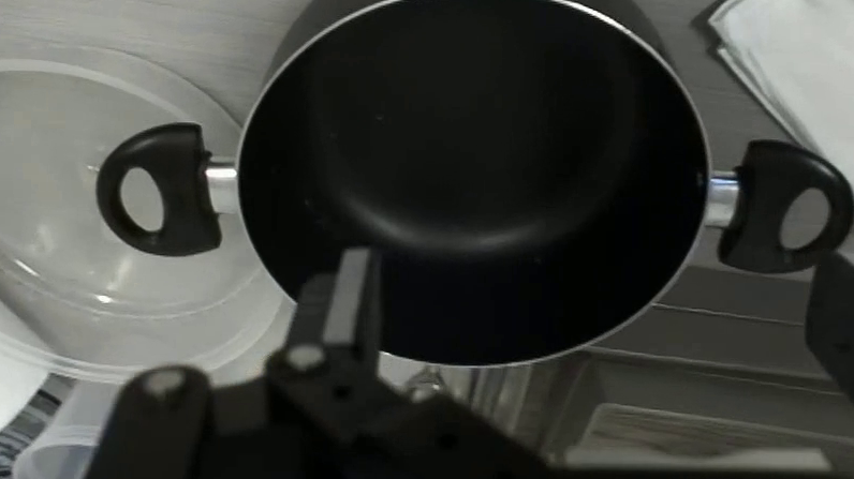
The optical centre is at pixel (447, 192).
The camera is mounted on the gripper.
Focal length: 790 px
Tell me the coordinates of the pot handle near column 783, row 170 in the camera's frame of reference, where the axes are x right, y down, z forward, in cm. Answer: (17.4, -1.1, 40.3)
